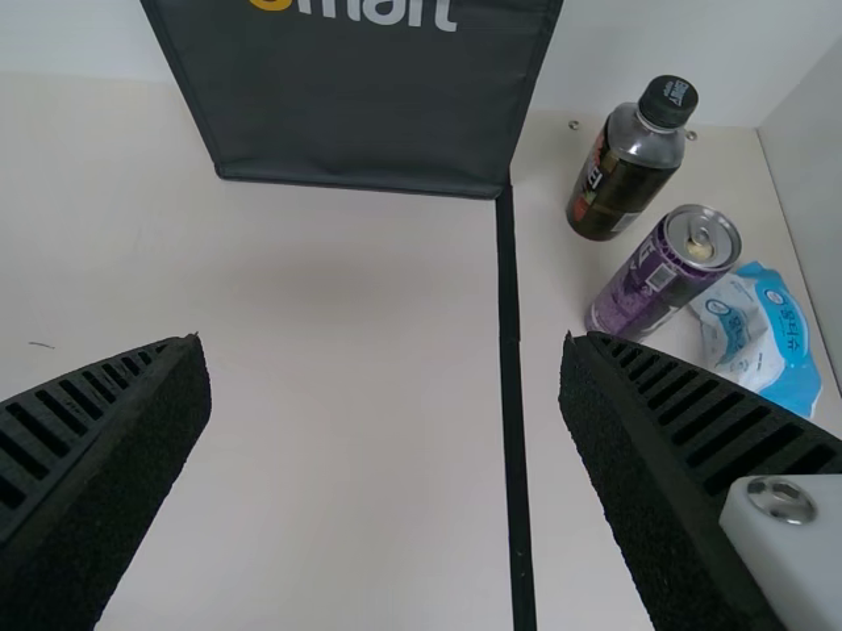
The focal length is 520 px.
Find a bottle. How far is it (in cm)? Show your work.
Location: (633, 171)
Opposite edges: (594, 239), (676, 76)
Size in the image = √((676 - 594)² + (239 - 76)²) = 182 px
Physical size ≈ 16.4 cm
Distance = focal length × physical size / size in the image = 520 × 16.4 / 182 = 46.9 cm
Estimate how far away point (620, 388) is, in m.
0.091
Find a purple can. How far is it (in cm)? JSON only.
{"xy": [653, 283], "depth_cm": 37.6}
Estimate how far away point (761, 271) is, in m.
0.491
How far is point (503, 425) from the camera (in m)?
0.441
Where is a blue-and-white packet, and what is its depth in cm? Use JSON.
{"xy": [757, 335], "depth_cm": 42.6}
